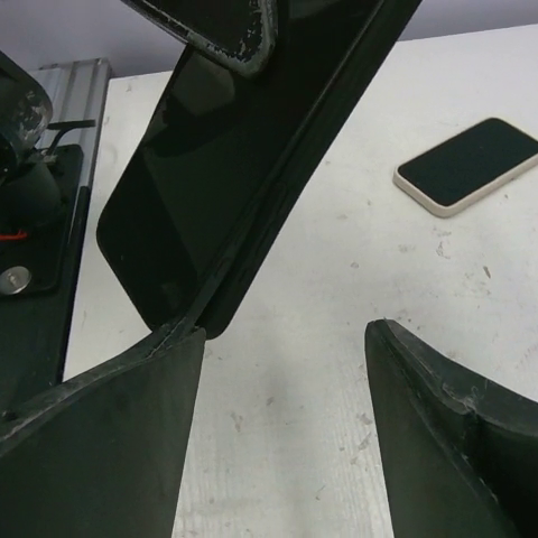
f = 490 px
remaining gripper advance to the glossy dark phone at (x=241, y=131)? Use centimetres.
4.9 cm

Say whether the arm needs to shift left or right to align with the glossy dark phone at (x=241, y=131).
left

